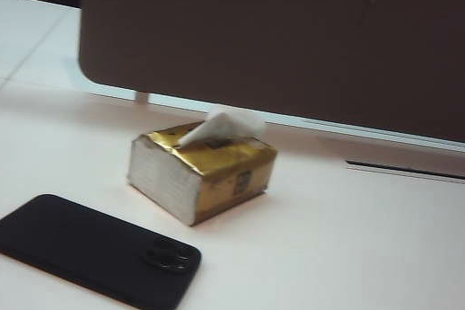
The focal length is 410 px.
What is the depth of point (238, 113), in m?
0.431
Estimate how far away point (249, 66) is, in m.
0.649
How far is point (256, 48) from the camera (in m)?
0.636
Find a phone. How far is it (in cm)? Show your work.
Pixel: (143, 268)
Endpoints: (4, 217), (188, 285)
Apparent size = sqrt((188 - 4)^2 + (285 - 217)^2) = 196 px
Physical size ≈ 16.2 cm
Depth = focal length * physical size / apparent size = 410 * 16.2 / 196 = 33.9 cm
